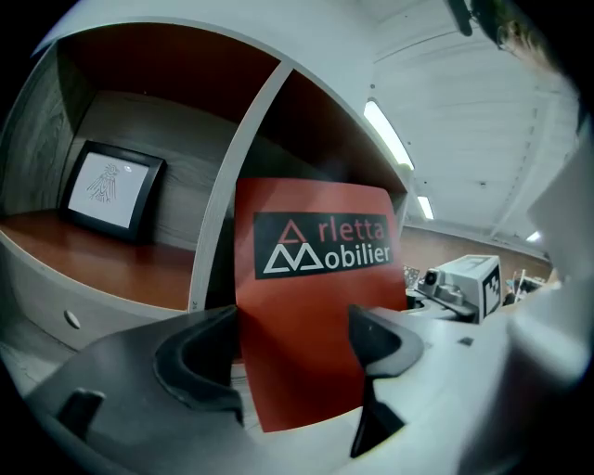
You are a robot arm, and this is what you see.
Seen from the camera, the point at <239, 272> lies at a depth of ninety millimetres.
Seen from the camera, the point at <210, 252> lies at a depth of seventy-nine millimetres.
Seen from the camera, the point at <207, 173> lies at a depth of one hundred seventy millimetres.
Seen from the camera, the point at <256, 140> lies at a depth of one hundred eighty-seven millimetres.
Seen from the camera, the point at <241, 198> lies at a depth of one hundred millimetres.
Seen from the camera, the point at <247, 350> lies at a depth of ninety-two millimetres.
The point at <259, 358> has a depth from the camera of eighty millimetres.
